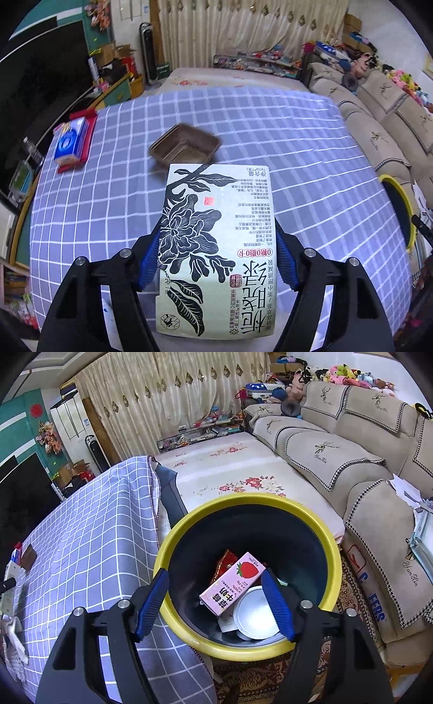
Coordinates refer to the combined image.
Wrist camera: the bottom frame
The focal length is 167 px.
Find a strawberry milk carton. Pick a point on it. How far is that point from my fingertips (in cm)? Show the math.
Where the fingertips would meet: at (216, 575), depth ~ 12.9 cm
Strawberry milk carton: at (233, 582), depth ~ 26.9 cm
Ahead = object depth - fingertip depth = 26.9 - 12.9 = 14.0 cm
Right of the fingertips ~ 2.9 cm
Down from the fingertips ~ 5.2 cm
Distance = sqrt(ahead**2 + right**2 + down**2) = sqrt(14.0**2 + 2.9**2 + 5.2**2) = 15.2 cm
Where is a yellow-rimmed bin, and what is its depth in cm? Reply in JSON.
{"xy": [336, 569], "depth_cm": 14.5}
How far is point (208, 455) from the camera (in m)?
1.62
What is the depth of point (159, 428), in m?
2.17
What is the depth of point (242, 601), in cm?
26.8
